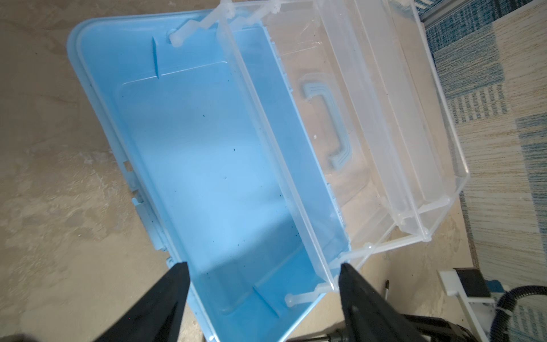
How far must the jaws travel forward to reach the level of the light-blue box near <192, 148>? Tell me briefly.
0.139 meters along the approach axis.
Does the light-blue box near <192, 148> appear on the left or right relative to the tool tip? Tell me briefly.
Looks like left.
